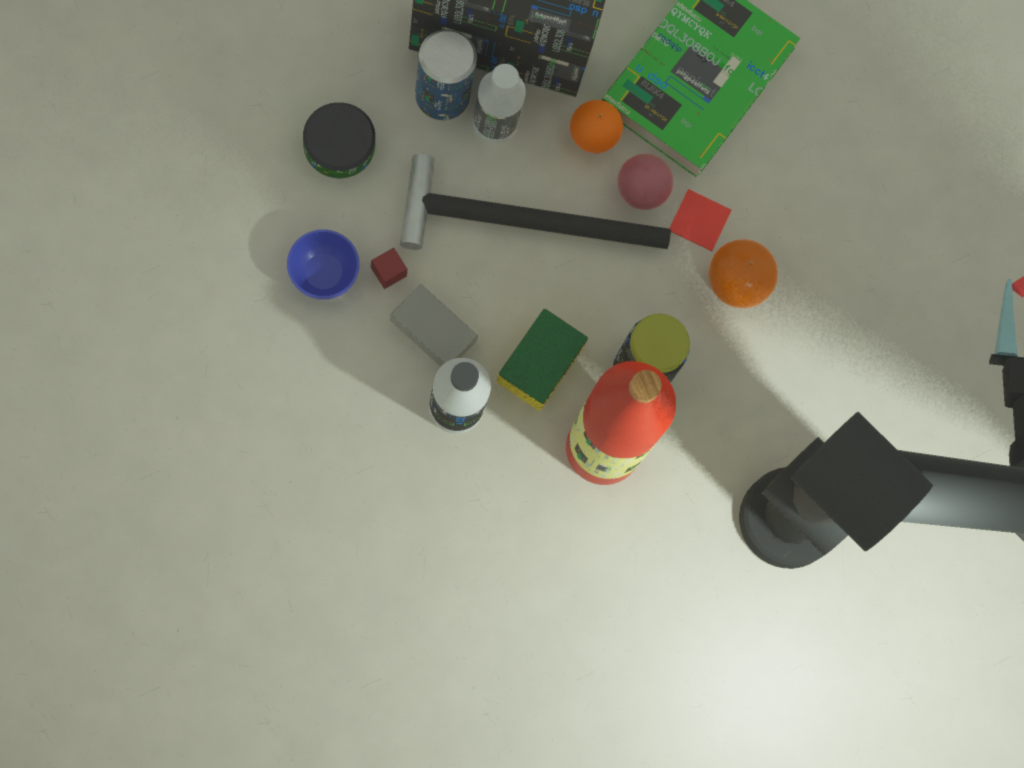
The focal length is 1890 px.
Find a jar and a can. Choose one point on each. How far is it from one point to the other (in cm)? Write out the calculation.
Jar: at (657, 344), depth ≈ 207.6 cm
Can: at (339, 140), depth ≈ 220.4 cm
Gap across the image ≈ 43.4 cm
Depth gap = 220.4 - 207.6 = 12.8 cm
Total distance = √(gap across the image² + depth gap²) = √(43.4² + 12.8²) = 45.2 cm
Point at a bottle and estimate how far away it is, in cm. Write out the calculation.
Pixel: (499, 104)
Edges: (477, 99), (521, 108)
Span in pixels = √((521 - 477)² + (108 - 99)²) = 45 px
Physical span ≈ 5.2 cm
Distance = focal length × physical span / span in pixels = 1890 × 5.2 / 45 = 218.4 cm
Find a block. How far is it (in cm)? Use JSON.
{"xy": [389, 268], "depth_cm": 217.7}
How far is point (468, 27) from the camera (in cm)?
217.3
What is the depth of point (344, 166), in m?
2.197
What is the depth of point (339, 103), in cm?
221.6
